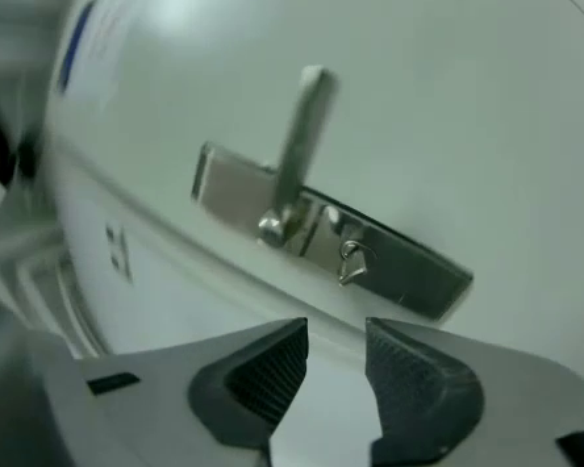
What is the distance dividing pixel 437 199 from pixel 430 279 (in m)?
0.089

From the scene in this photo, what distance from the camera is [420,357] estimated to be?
0.186 ft

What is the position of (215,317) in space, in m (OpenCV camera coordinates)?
(-0.166, 0.176, 0.405)

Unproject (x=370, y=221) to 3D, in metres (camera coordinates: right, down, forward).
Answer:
(0.078, -0.012, 0.188)

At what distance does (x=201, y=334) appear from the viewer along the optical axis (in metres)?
0.462

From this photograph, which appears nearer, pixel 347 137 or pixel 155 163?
pixel 347 137

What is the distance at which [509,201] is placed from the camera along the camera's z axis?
5.28 inches

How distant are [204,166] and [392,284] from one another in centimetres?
25.6

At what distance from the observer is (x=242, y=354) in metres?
0.069

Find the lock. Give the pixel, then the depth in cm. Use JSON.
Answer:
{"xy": [420, 262], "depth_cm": 18.1}

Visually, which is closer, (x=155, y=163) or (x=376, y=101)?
(x=376, y=101)

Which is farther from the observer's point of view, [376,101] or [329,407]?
[329,407]

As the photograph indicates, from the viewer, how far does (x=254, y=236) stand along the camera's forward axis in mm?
234

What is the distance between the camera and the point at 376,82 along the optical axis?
0.149m

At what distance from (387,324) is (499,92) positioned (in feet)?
0.810

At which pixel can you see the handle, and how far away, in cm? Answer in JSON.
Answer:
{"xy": [301, 136], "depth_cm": 18.6}

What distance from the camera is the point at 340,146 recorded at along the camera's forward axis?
18.1 centimetres

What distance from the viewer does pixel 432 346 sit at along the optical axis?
60 mm

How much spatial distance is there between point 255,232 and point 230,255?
0.057m
